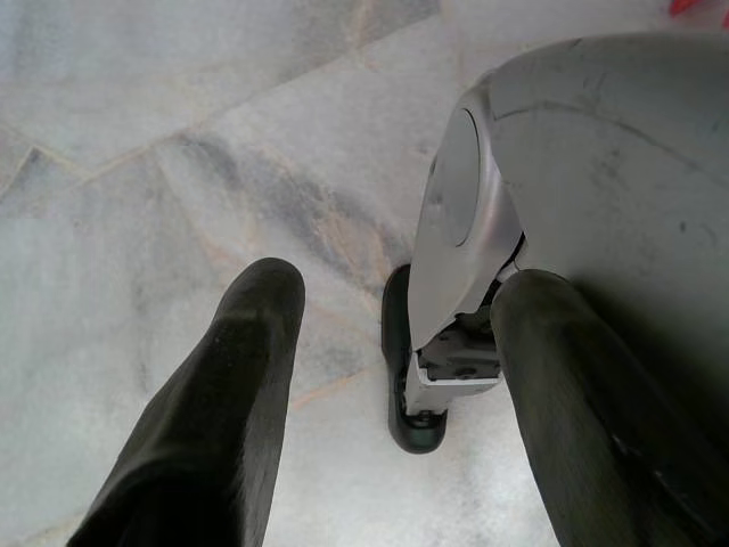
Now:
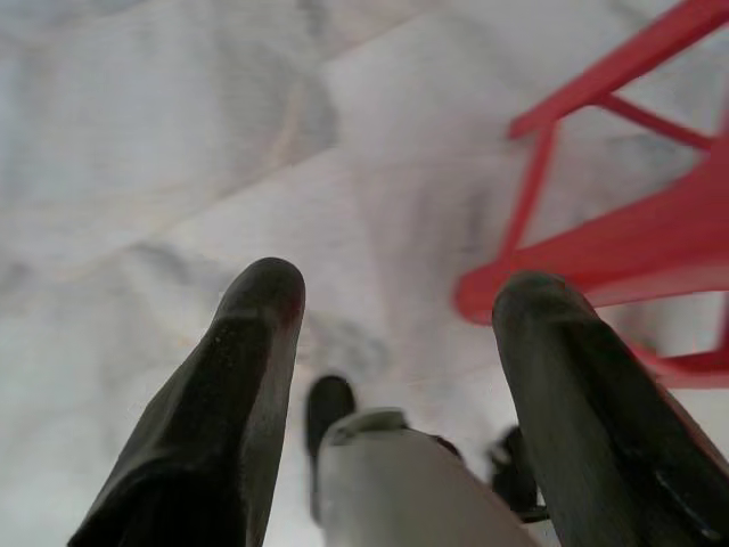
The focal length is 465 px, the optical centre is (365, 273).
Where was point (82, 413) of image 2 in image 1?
[109, 339]
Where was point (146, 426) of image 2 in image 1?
on the gripper
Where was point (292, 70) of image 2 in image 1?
out of view
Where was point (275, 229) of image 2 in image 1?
[349, 122]
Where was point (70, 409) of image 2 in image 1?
[95, 334]
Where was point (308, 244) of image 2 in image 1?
[391, 143]
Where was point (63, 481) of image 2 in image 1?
[88, 418]
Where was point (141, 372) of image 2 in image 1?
[180, 294]
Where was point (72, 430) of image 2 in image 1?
[98, 359]
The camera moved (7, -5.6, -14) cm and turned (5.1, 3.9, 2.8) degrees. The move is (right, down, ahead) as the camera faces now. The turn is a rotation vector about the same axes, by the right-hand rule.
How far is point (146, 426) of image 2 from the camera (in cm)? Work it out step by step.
In image 1: it moves with the camera, so can't triangulate
Depth by eye ≈ 6.0 cm
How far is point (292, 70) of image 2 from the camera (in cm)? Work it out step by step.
In image 1: out of view, so can't triangulate
Depth by eye ≈ 69.4 cm
